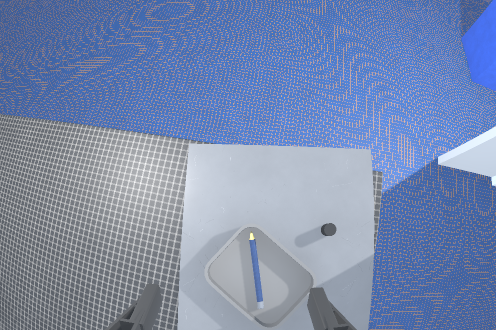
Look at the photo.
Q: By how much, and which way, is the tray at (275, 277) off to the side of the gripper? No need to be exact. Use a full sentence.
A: The lateral shift required before the jaws line up with the tray is 0.05 metres right.
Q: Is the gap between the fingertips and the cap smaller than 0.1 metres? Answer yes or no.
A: no
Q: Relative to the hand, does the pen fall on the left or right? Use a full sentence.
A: With the gripper as reference, the pen sits to the right.
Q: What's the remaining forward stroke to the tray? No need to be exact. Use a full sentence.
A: Only counting the approach direction, the tray is forward of the fingertip plane by 0.21 metres.
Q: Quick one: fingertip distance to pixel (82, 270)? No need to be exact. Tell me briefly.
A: Pixel (82, 270) lies roughly 0.37 metres from the fingertips.
